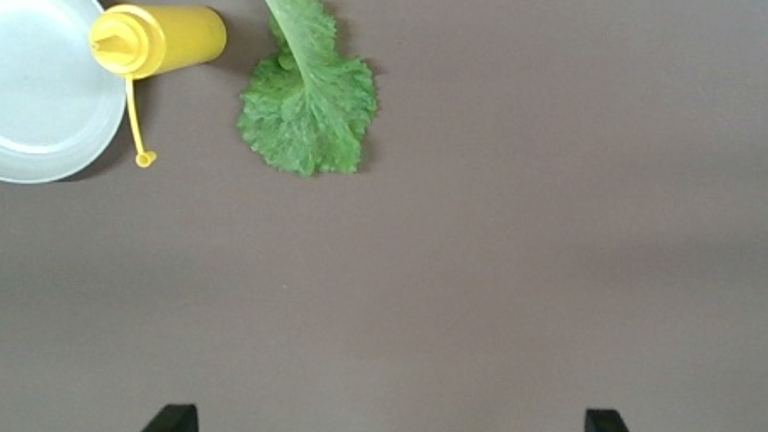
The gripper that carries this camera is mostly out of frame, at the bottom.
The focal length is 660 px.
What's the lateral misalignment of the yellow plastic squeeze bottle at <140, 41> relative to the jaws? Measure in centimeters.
17.7 to the left
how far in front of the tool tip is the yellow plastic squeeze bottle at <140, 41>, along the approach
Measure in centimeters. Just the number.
26.7
